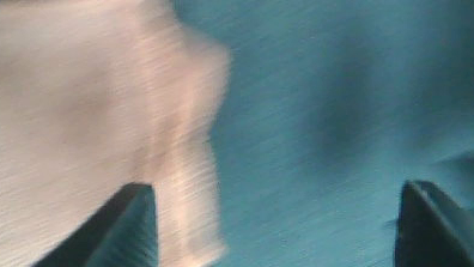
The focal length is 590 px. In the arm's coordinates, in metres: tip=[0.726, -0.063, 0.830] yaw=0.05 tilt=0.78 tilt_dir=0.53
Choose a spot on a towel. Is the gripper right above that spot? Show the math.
Towel: at (28, 144)
Where the gripper would land: (74, 157)
Offset right in the image ~ -0.014 m
Offset up in the image ~ 0.006 m
Image right, in the arm's axes = (cos(yaw), sin(yaw)) = (cos(0.05), sin(0.05)) = (0.999, 0.050)
Image up, in the arm's axes = (-sin(yaw), cos(yaw)) = (-0.050, 0.999)
Move = offset right * image right + offset up * image up = -0.014 * (0.999, 0.050) + 0.006 * (-0.050, 0.999) = (-0.014, 0.005) m
New position = tip + move = (0.726, -0.063) + (-0.014, 0.005) = (0.712, -0.058) m
Length of the move = sqrt((-0.014)**2 + 0.005**2) = 0.015 m
Lined up (within 0.02 m)? 0.015 < 0.02, so yes
